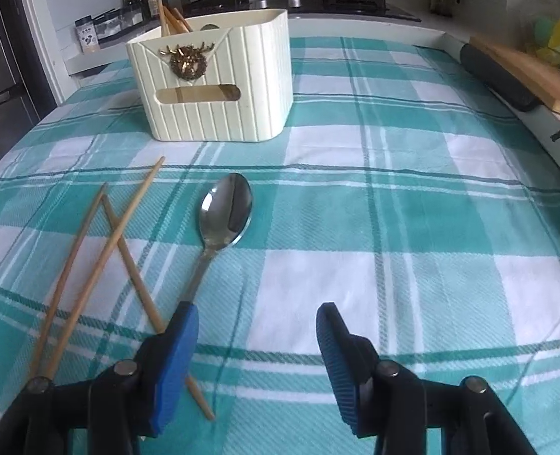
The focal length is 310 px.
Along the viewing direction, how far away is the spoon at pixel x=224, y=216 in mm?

About 226 mm

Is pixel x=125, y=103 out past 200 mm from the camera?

Yes

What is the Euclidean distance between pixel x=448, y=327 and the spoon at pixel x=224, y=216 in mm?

About 175 mm

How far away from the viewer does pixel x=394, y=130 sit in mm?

About 322 mm

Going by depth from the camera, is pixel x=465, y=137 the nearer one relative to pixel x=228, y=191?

No

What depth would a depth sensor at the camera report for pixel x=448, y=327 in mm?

About 167 mm

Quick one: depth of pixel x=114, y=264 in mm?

About 213 mm

